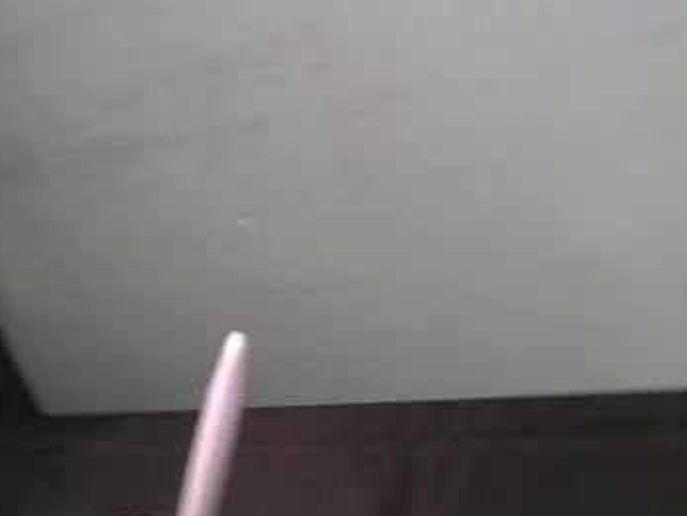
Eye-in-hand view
### What's the camera depth reading for the surface at 367,227? In m, please.
0.808

### How far apart, point to point, are the surface at 396,109 and the surface at 367,227? In m, please.
0.128

### camera to the surface at 595,249 distance pls
In m, please.
0.755

### How far back from the lens is the surface at 459,164? In m, please.
0.753

### What's the 3D distance the surface at 270,320 to the surface at 394,448? In m, please.
0.449

### in the picture how much farther away the surface at 396,109 is than the surface at 394,448
In m, please.
0.281

### From where this photo was taken, how far away is the surface at 349,322? In m, please.
0.865

### Can you tell how far the surface at 270,320 is from the camera? In m, please.
0.896

